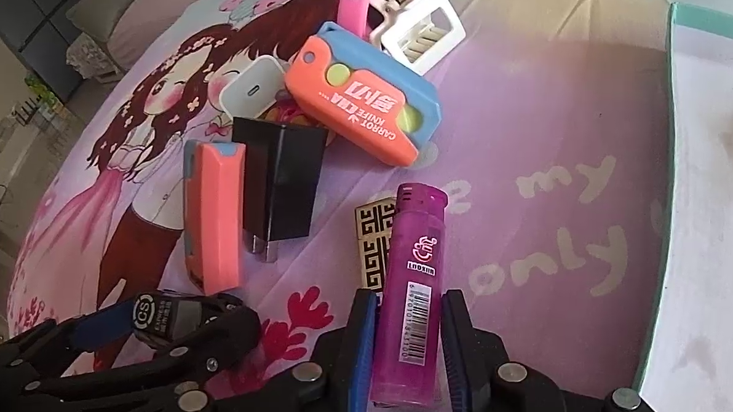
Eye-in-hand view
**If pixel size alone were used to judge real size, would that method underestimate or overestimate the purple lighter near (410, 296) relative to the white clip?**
overestimate

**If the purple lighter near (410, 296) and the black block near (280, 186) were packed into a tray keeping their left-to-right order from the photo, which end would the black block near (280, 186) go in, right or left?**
left

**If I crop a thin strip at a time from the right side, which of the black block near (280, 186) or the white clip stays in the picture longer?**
the black block

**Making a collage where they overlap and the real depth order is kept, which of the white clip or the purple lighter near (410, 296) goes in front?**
the purple lighter

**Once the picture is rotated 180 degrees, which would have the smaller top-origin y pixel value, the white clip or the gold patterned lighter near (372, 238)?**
the gold patterned lighter

